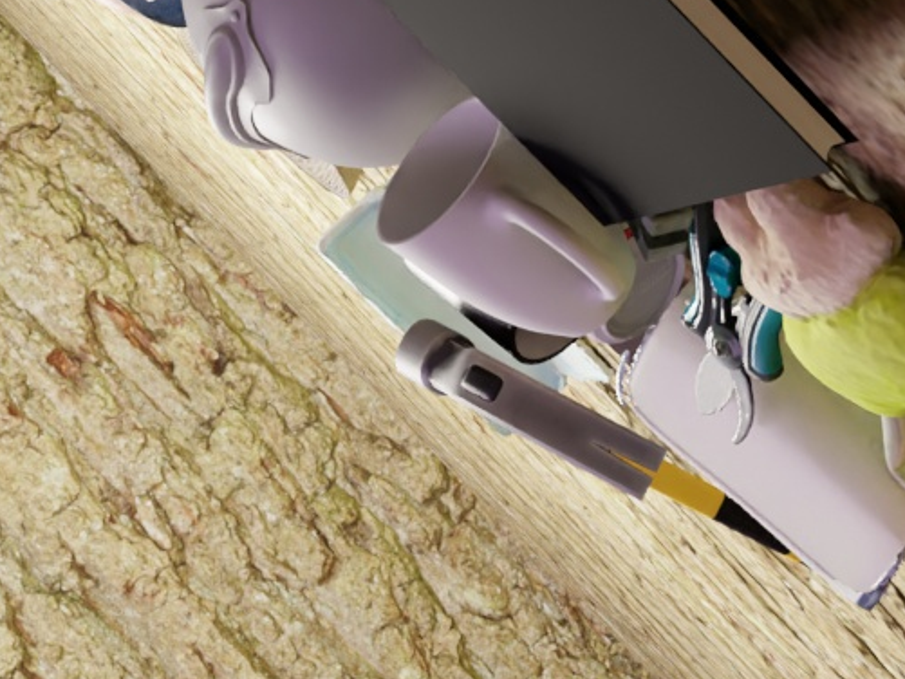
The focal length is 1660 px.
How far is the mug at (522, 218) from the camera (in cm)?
64.0
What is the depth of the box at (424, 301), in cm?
113.4
